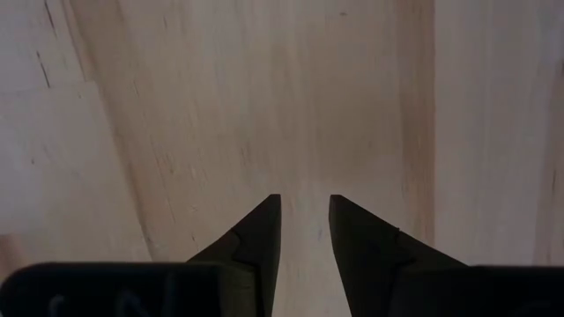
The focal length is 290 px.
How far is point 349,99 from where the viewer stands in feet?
0.377

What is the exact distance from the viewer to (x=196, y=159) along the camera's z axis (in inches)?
4.84

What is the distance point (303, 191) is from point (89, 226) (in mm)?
102

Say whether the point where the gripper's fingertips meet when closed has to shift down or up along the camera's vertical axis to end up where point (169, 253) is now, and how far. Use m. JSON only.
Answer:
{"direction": "down", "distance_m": 0.025}

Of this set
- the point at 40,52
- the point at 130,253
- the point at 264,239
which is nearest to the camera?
the point at 264,239

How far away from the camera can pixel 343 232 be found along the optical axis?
88 mm

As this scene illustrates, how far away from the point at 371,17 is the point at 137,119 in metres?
0.102

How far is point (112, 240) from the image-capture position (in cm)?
13.5

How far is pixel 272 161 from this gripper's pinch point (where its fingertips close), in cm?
2.7

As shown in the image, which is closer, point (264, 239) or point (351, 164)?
point (264, 239)

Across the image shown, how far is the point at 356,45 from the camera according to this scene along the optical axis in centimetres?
10.9

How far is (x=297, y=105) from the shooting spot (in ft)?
0.380

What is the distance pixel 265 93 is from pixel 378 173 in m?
0.059

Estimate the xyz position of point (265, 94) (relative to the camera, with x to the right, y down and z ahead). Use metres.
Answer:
(-0.007, -0.027, 0.115)

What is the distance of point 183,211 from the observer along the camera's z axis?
13.0 centimetres

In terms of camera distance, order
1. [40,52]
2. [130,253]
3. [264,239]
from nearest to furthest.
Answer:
[264,239] → [40,52] → [130,253]

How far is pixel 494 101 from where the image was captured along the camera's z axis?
0.114 metres

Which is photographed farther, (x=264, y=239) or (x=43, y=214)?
(x=43, y=214)

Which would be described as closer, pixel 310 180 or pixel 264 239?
pixel 264 239

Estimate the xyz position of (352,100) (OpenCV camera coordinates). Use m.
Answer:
(0.027, -0.024, 0.115)

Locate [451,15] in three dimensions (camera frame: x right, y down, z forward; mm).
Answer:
(63, -55, 106)

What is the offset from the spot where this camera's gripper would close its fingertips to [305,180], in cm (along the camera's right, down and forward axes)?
(-0.1, -1.0, 1.5)

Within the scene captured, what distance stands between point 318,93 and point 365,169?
0.038 metres

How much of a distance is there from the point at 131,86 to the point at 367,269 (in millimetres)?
110

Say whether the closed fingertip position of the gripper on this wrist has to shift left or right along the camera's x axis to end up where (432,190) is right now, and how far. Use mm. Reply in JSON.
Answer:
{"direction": "right", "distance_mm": 55}

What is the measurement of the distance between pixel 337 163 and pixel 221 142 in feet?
0.163

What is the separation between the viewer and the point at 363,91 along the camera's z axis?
0.114m
